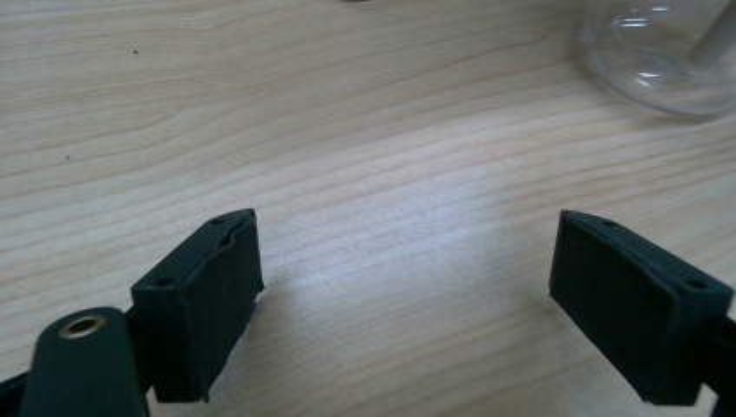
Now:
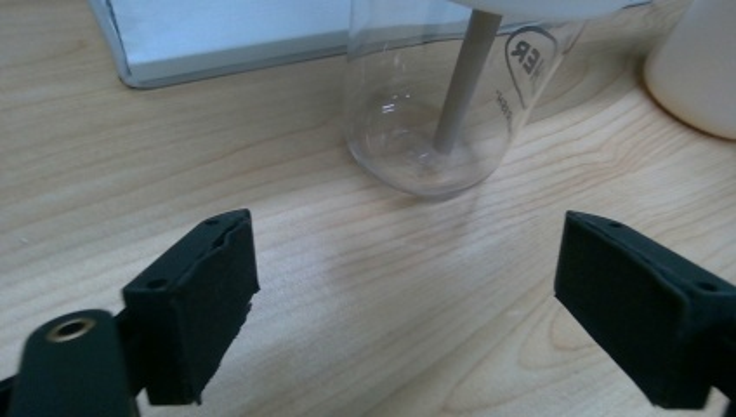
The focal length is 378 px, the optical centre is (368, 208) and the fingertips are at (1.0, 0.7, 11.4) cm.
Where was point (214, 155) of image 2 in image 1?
[437, 64]
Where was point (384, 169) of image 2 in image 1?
[630, 83]
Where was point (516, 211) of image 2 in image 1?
out of view
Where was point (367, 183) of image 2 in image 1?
[605, 100]
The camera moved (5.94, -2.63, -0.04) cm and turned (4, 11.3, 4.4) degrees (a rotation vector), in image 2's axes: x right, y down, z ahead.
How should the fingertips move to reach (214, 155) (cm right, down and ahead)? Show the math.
Match in image 1: (437, 64)
Lens distortion: small
With the camera's turn undone = (437, 64) rotated by (-4, -11.3, -4.4) degrees = (351, 93)
Disparity in x = 351 - 214 = 137 px
Pixels from centre = 351 - 368 = -17 px
Depth = (focal length · move right - pixels from centre · move ahead) / disparity = (378 · 5.94 - (-17) · (-0.04)) / 137 = (2245.32 - 0.68) / 137 = 2244.64 / 137 = 16.4 cm
Right of the camera = (x - centre x) · depth / focal length = (214 - 368) · 16.4 / 378 = -6.7 cm
Down from the camera = (y - centre y) · depth / focal length = (155 - 208) · 16.4 / 378 = -2.3 cm
Offset = (right, down, depth) - fingertips = (-6.7, -2.3, 16.4) - (1.0, 0.7, 11.4) = (-7.7, -3.0, 5.0) cm
Between the fingers? no
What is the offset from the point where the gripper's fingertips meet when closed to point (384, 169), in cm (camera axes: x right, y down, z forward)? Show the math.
Match in image 1: (630, 83)
Lens distortion: small
With the camera's turn undone = (630, 83) rotated by (-4, -11.3, -4.4) degrees = (520, 108)
Disparity in x = 520 - 384 = 136 px
Pixels from centre = 520 - 368 = 152 px
Depth = (focal length · move right - pixels from centre · move ahead) / disparity = (378 · 5.94 - 152 · (-0.04)) / 136 = (2245.32 - (-6.08)) / 136 = 2251.4 / 136 = 16.6 cm
Right of the camera = (x - centre x) · depth / focal length = (384 - 368) · 16.6 / 378 = 0.7 cm
Down from the camera = (y - centre y) · depth / focal length = (169 - 208) · 16.6 / 378 = -1.7 cm
Offset = (right, down, depth) - fingertips = (0.7, -1.7, 16.6) - (1.0, 0.7, 11.4) = (-0.3, -2.4, 5.2) cm
Between the fingers? no
